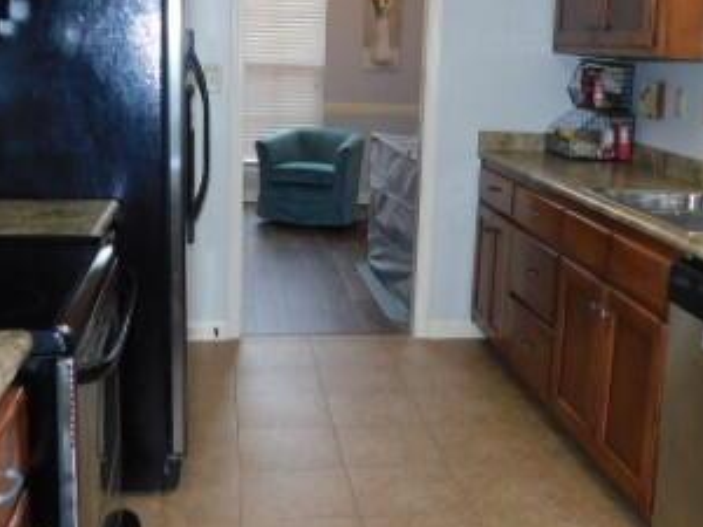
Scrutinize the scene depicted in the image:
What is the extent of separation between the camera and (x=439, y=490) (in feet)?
10.1

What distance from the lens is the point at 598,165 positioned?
410 cm

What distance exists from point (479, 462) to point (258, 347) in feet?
4.72

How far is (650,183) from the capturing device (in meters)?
3.63

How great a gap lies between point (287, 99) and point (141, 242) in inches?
209

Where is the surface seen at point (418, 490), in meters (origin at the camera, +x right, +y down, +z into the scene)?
(0.21, 0.70, 3.08)

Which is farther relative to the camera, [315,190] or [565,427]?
[315,190]

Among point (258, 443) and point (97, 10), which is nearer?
point (97, 10)

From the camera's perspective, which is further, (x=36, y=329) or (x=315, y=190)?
(x=315, y=190)

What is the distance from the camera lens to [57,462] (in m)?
1.68

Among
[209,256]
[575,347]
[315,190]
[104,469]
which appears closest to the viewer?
[104,469]

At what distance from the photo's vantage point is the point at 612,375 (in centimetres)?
296

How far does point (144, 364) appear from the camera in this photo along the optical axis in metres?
2.92

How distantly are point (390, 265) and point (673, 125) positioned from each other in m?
2.26

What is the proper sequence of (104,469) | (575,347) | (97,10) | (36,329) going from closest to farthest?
(36,329) → (104,469) → (97,10) → (575,347)

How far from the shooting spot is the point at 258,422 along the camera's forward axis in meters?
3.58

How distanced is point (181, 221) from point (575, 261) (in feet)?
4.27

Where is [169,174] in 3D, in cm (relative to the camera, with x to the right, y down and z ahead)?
(-52, -26, 281)

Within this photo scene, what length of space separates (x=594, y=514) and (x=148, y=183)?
163 centimetres

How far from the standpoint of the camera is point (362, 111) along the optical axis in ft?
26.5

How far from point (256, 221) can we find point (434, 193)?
304 cm

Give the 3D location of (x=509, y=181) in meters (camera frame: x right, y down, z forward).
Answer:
(0.65, -0.34, 4.00)

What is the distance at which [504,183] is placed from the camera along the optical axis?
4072 mm
